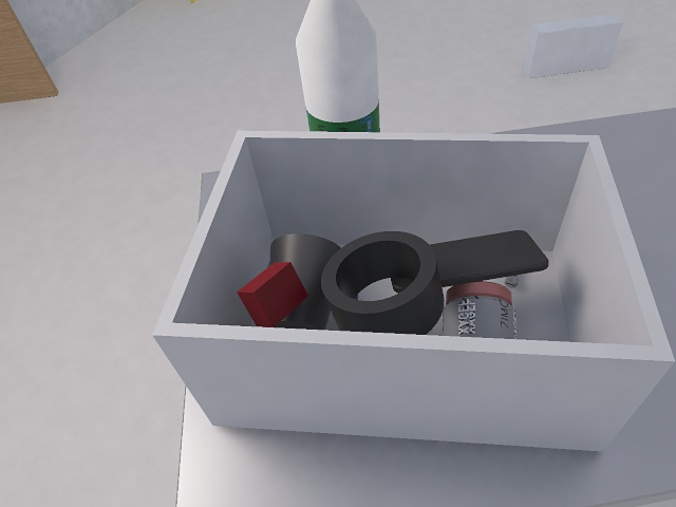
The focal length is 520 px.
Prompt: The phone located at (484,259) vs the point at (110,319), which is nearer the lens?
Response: The phone located at (484,259)

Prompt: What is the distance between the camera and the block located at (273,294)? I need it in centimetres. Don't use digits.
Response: Forty-five centimetres

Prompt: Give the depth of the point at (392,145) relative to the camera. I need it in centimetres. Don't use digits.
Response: Fifty-four centimetres

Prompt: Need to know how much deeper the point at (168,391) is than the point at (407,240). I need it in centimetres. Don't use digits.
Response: One hundred ten centimetres

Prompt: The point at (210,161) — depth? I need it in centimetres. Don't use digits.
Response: Two hundred twenty-eight centimetres

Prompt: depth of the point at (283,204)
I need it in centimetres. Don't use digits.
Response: Sixty-three centimetres

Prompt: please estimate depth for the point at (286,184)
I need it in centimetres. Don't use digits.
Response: Sixty-one centimetres

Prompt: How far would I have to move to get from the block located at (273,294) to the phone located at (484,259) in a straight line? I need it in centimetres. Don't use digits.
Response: Twenty-one centimetres

